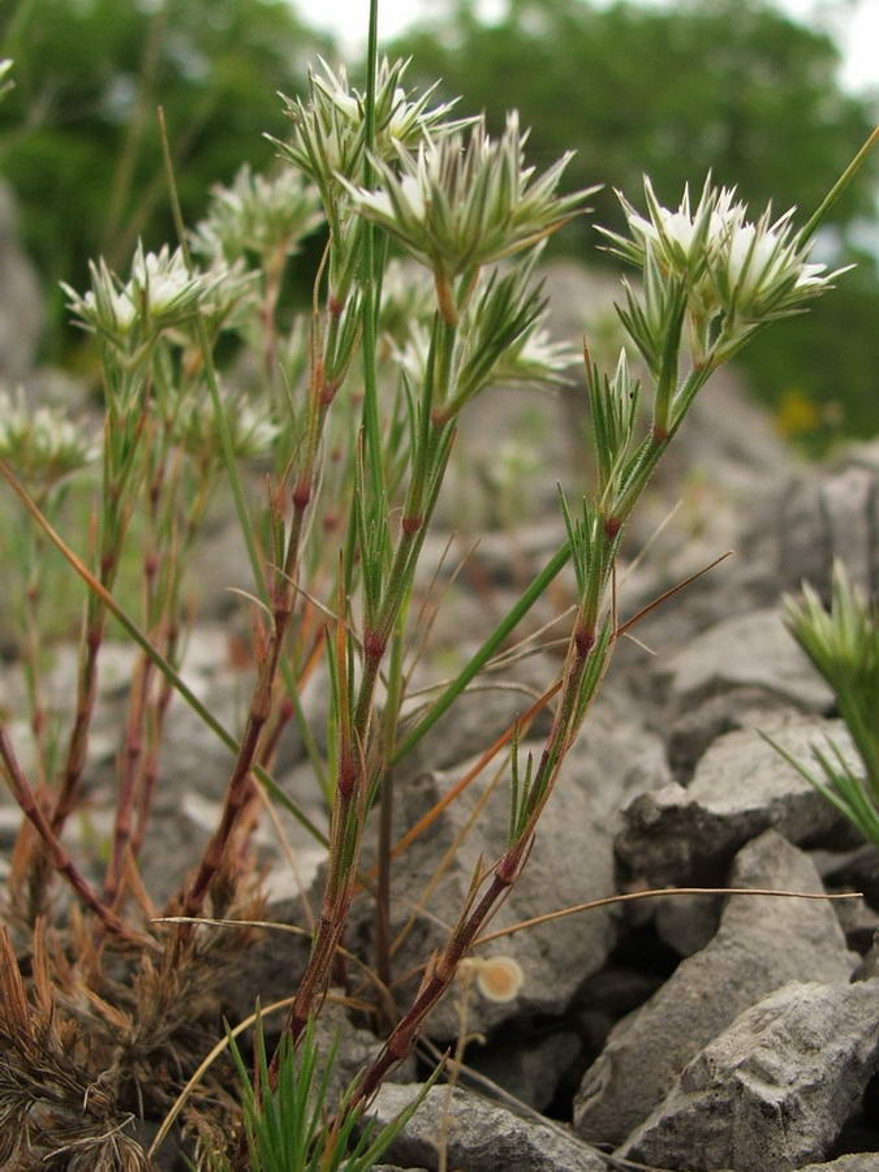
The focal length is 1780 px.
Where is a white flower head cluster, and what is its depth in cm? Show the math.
Pixel: (469, 199)
Edges: (357, 207), (594, 189)
Apparent span = sqrt((594 - 357)**2 + (207 - 189)**2) = 238 px
Physical span ~ 2.7 cm
Distance = focal length * physical span / apparent span = 1780 * 2.7 / 238 = 20.2 cm
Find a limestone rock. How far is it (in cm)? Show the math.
Pixel: (543, 875)
Edges: (429, 1032), (634, 722)
Apparent span = sqrt((634 - 429)**2 + (1032 - 722)**2) = 372 px
Physical span ~ 6.1 cm
Distance = focal length * physical span / apparent span = 1780 * 6.1 / 372 = 29.2 cm
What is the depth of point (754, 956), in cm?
26.6
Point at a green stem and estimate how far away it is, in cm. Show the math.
Pixel: (482, 654)
Edges: (391, 763), (568, 544)
Apparent span = sqrt((568 - 391)**2 + (763 - 544)**2) = 282 px
Physical span ~ 3.8 cm
Distance = focal length * physical span / apparent span = 1780 * 3.8 / 282 = 24.0 cm
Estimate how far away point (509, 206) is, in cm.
20.4
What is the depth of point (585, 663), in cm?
22.3
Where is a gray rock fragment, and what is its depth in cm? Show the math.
Pixel: (715, 987)
Edges: (580, 1133), (817, 873)
Apparent span = sqrt((817 - 580)**2 + (1133 - 873)**2) = 352 px
Physical span ~ 5.2 cm
Distance = focal length * physical span / apparent span = 1780 * 5.2 / 352 = 26.3 cm
